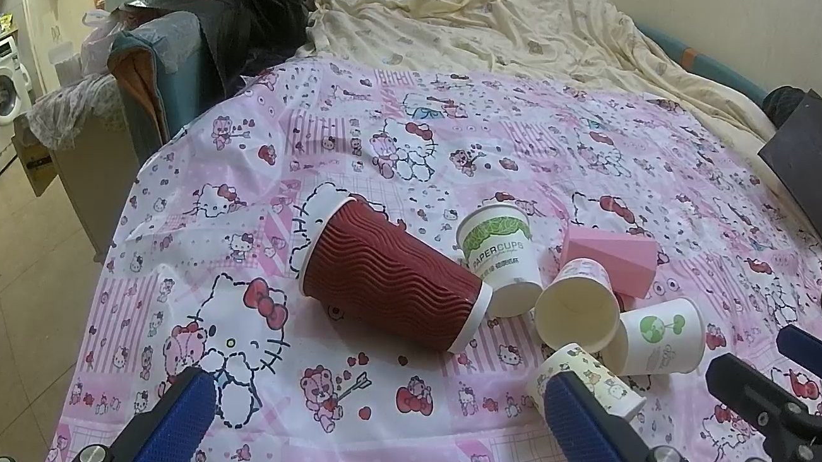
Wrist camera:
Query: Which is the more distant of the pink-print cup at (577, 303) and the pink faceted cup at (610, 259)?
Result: The pink faceted cup
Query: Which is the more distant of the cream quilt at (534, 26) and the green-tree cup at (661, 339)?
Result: The cream quilt
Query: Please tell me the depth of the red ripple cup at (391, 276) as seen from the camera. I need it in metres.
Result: Roughly 0.266 m
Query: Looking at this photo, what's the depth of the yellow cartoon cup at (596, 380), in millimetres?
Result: Roughly 218 mm
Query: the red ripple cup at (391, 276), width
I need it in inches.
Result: Roughly 2.9 in
